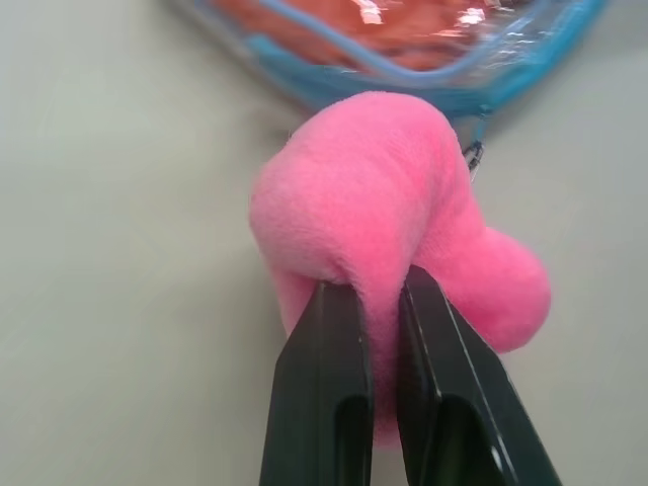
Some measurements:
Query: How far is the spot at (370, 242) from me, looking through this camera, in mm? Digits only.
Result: 73
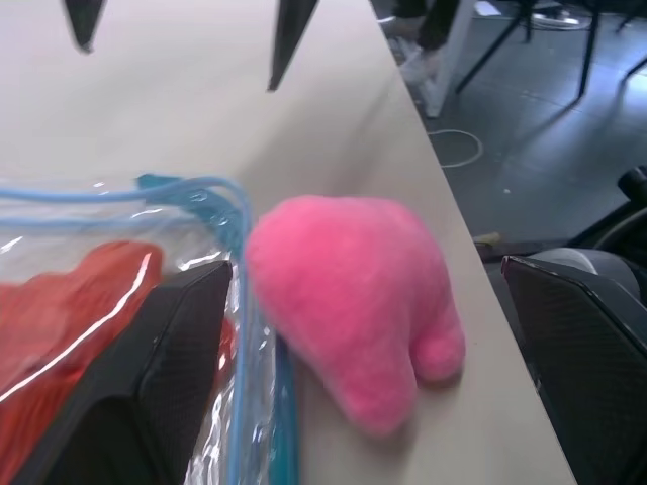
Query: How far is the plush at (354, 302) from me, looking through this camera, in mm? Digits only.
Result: 119
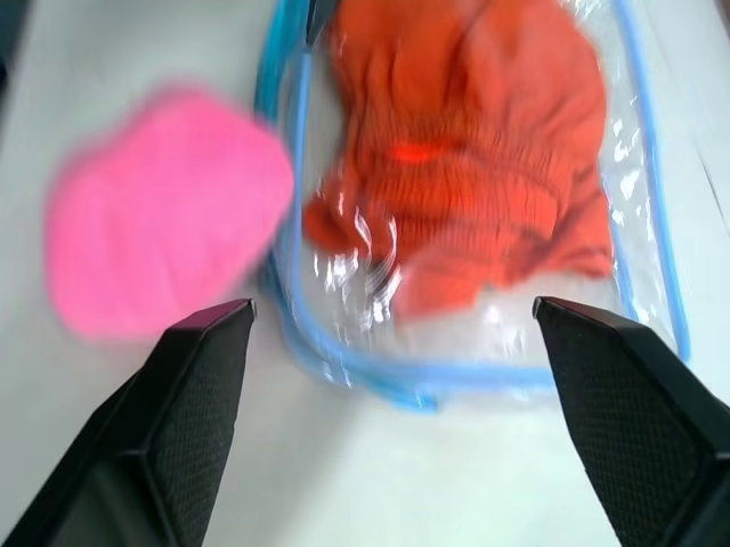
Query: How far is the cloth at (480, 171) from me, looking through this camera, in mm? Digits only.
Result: 201
